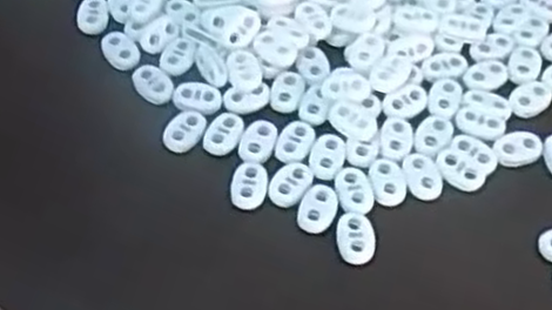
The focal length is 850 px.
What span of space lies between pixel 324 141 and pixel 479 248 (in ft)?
0.265

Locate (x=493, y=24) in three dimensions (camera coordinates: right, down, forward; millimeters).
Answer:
(108, -65, 423)

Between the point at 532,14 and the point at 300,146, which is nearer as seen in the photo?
the point at 300,146

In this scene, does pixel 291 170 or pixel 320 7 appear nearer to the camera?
pixel 291 170

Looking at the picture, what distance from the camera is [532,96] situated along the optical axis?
1.318 ft

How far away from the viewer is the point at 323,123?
0.387 meters

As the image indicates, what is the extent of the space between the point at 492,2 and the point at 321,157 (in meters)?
0.132

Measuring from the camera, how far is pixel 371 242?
355 millimetres

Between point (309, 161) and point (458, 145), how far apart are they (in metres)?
0.068

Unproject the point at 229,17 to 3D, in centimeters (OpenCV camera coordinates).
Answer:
(-2.3, -6.7, 41.0)

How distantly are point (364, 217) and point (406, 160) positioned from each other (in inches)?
1.41

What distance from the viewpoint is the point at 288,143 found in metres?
0.379

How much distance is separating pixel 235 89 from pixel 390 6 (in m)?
0.089

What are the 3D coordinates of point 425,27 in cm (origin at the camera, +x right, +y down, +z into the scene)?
(7.3, -6.2, 41.5)

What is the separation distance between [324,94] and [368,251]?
0.261 ft

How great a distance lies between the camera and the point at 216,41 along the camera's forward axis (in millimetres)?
404

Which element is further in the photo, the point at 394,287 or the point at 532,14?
the point at 532,14

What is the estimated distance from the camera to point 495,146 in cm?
38.5

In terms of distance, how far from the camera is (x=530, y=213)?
0.371 metres

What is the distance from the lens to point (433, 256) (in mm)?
368

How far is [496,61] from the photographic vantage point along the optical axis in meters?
0.412
